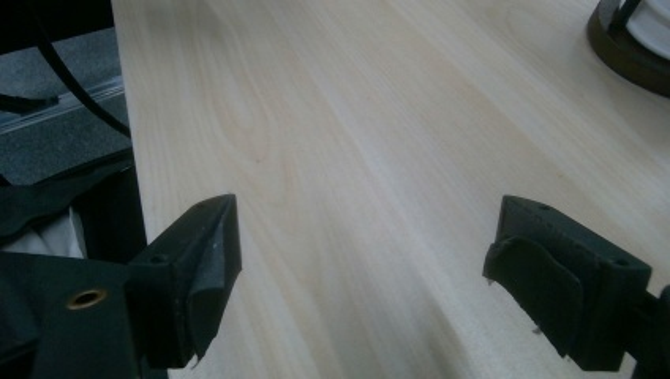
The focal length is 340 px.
* **closer to viewer pixel x=329, y=243 vs pixel x=591, y=46:** pixel x=329, y=243
* **estimated depth of pixel x=444, y=54 (inches):** 8.4
* **closest to lens, pixel x=116, y=243 or pixel x=427, y=180:** pixel x=427, y=180
* **Euclidean distance pixel x=427, y=180 to pixel x=591, y=46 (inches):** 5.8
* **pixel x=269, y=237 camera distance (inches):** 6.0
